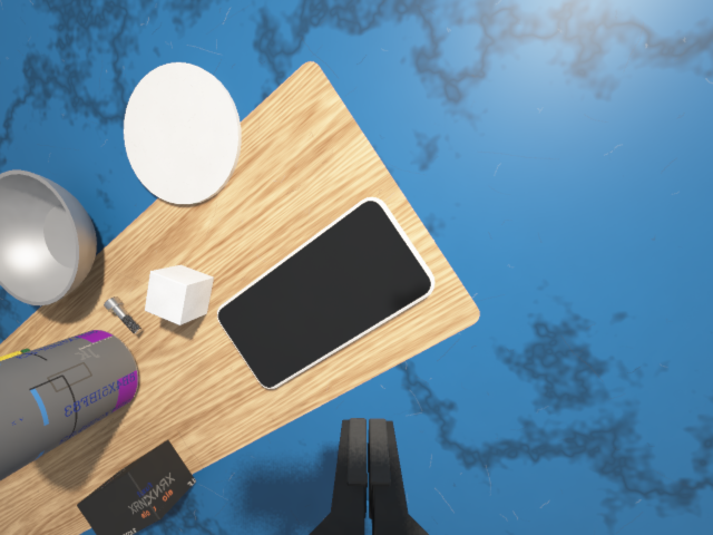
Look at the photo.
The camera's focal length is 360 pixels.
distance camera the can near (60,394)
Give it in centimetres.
24.9 centimetres

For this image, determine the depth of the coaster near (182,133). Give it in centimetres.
26.1 centimetres

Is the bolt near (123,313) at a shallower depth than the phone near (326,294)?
nope

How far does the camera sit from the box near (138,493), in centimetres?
27.7 centimetres

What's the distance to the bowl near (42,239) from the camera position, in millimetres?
311 millimetres

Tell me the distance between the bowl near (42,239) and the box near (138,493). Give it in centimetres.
22.8 centimetres

